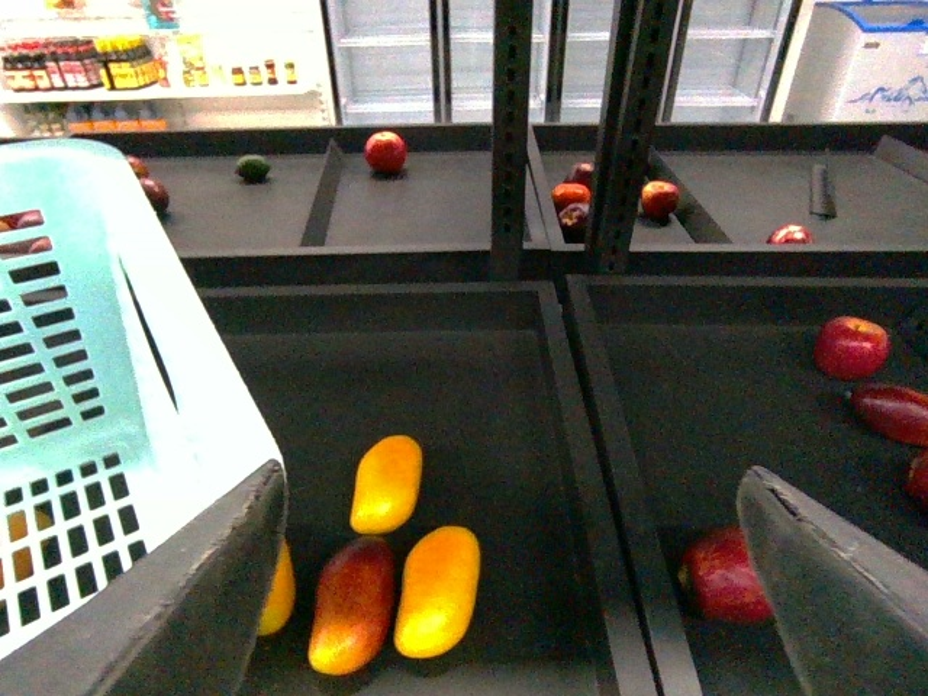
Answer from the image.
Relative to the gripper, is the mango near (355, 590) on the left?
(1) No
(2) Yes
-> 2
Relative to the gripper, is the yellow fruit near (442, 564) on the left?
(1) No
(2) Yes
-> 2
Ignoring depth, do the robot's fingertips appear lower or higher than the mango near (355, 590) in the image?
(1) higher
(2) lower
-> 1
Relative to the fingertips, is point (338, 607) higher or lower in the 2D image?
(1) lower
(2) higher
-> 1
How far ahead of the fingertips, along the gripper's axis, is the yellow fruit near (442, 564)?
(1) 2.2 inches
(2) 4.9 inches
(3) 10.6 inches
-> 3
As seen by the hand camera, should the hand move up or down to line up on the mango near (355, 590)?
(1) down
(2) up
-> 1
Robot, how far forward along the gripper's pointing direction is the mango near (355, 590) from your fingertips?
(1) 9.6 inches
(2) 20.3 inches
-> 1
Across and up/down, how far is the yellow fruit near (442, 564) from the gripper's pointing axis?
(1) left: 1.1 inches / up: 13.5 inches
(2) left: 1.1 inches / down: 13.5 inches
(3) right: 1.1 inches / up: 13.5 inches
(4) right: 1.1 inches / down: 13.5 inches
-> 2
